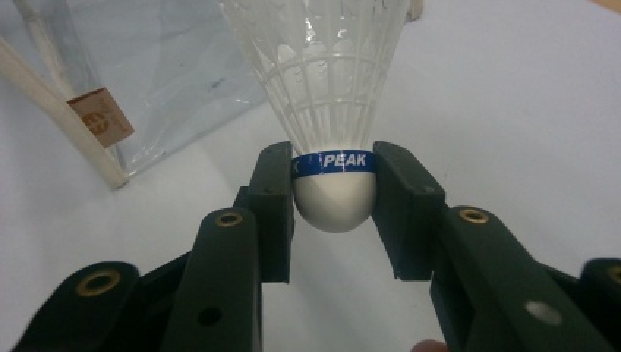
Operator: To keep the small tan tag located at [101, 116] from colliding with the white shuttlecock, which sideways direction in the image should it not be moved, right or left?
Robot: right
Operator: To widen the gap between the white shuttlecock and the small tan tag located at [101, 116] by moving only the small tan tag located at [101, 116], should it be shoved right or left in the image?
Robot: left
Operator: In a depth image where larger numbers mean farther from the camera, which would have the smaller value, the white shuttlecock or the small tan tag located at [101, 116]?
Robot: the white shuttlecock
